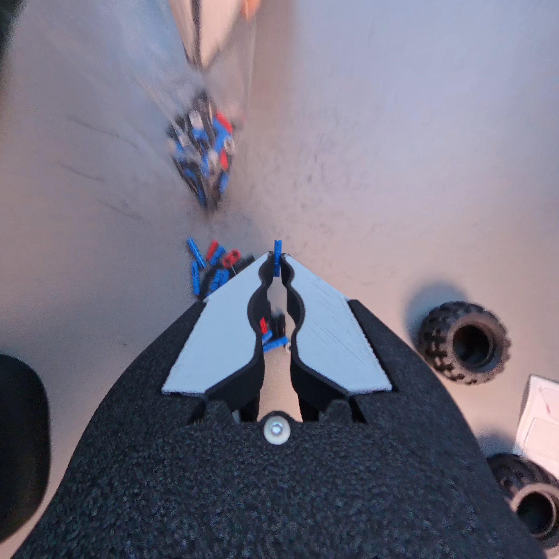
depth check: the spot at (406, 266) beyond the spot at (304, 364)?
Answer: yes
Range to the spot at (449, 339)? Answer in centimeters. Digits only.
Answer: 15.5
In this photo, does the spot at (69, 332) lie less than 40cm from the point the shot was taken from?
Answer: yes
